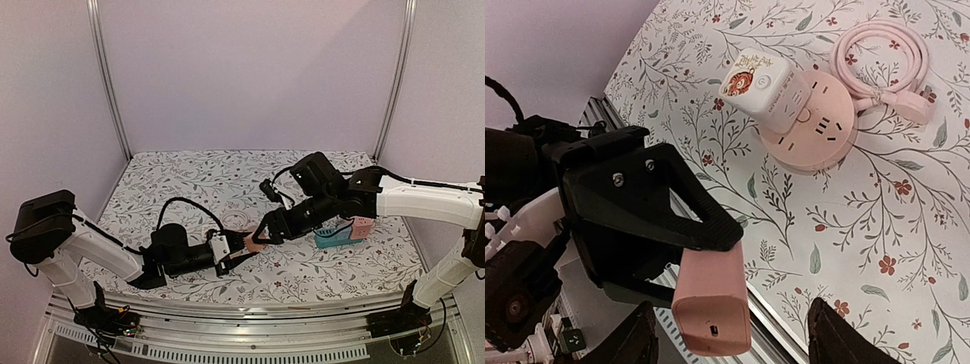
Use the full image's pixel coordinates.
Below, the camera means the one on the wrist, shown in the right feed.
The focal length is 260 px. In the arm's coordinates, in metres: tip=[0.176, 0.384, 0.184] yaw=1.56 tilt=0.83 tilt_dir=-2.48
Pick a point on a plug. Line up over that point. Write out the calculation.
Plug: at (712, 304)
Going straight down, the gripper lands at: (731, 313)
Offset right in the picture ≈ 0.004 m
Offset up in the picture ≈ 0.009 m
Picture right, in the arm's axes = (cos(yaw), sin(yaw)) = (cos(1.56), sin(1.56)) = (0.011, 1.000)
Picture up, in the arm's axes = (-sin(yaw), cos(yaw)) = (-1.000, 0.011)
Move = offset right × picture right + offset up × picture up = 0.004 × (0.011, 1.000) + 0.009 × (-1.000, 0.011) = (-0.009, 0.004) m
Goal = tip + move = (0.176, 0.384) + (-0.009, 0.004) = (0.167, 0.388) m
Distance to move = √((-0.009)² + 0.004²) = 0.010 m
Lined up to begin with (within 0.02 m)? 0.010 < 0.02, so yes
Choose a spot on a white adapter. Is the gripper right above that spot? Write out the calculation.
White adapter: at (759, 82)
Going straight down, the gripper lands at: (731, 313)
Offset right in the picture ≈ -0.023 m (as if seen from straight overhead; perspective puts the point's pixel right of the landing spot)
Offset up in the picture ≈ 0.148 m
Picture right, in the arm's axes = (cos(yaw), sin(yaw)) = (cos(1.56), sin(1.56)) = (0.011, 1.000)
Picture up, in the arm's axes = (-sin(yaw), cos(yaw)) = (-1.000, 0.011)
Move = offset right × picture right + offset up × picture up = -0.023 × (0.011, 1.000) + 0.148 × (-1.000, 0.011) = (-0.148, -0.021) m
Goal = tip + move = (0.176, 0.384) + (-0.148, -0.021) = (0.028, 0.363) m
Distance to move = √((-0.148)² + (-0.021)²) = 0.149 m
Lined up (within 0.02 m)? 0.149 ≥ 0.02, so no
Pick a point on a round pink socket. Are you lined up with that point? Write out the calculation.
Round pink socket: at (811, 125)
Going straight down, the gripper lands at: (731, 313)
Offset right in the picture ≈ -0.002 m
Offset up in the picture ≈ 0.126 m
Picture right, in the arm's axes = (cos(yaw), sin(yaw)) = (cos(1.56), sin(1.56)) = (0.011, 1.000)
Picture up, in the arm's axes = (-sin(yaw), cos(yaw)) = (-1.000, 0.011)
Move = offset right × picture right + offset up × picture up = -0.002 × (0.011, 1.000) + 0.126 × (-1.000, 0.011) = (-0.126, -0.001) m
Goal = tip + move = (0.176, 0.384) + (-0.126, -0.001) = (0.050, 0.383) m
Distance to move = √((-0.126)² + (-0.001)²) = 0.126 m
Lined up (within 0.02 m)? 0.126 ≥ 0.02, so no
